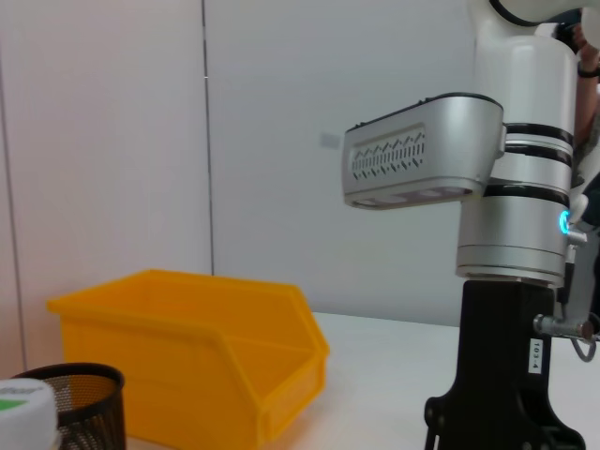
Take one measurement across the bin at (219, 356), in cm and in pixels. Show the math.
Actual span ≈ 23.7 cm
Edges: (64, 348), (325, 376)
Span in the image = √((325 - 64)² + (376 - 348)²) = 262 px
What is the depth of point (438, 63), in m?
0.81
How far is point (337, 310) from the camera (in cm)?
89.2
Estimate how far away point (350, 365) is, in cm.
66.5
